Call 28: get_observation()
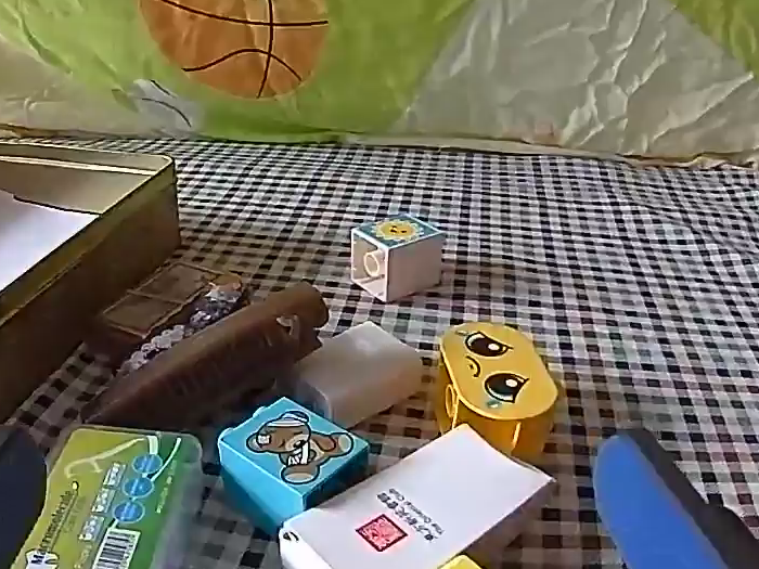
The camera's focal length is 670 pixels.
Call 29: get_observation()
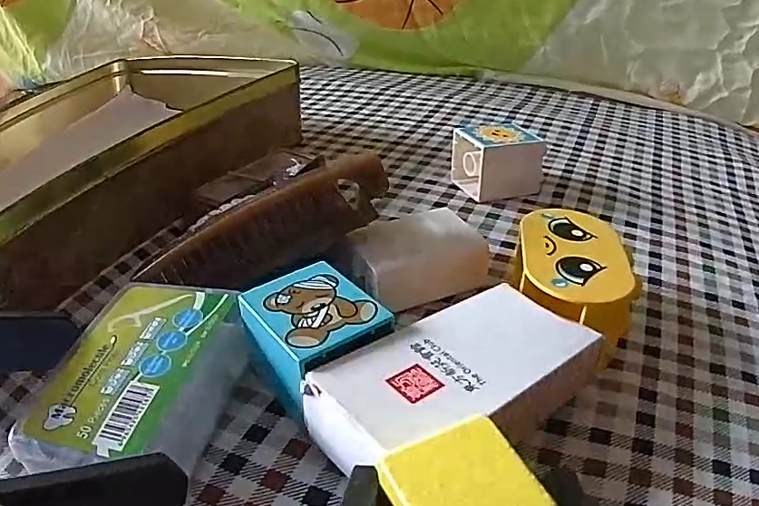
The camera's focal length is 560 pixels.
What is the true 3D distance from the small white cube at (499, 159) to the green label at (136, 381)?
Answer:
20.0 cm
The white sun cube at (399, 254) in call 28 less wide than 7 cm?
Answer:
yep
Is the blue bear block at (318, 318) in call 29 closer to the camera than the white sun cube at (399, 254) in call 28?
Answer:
yep
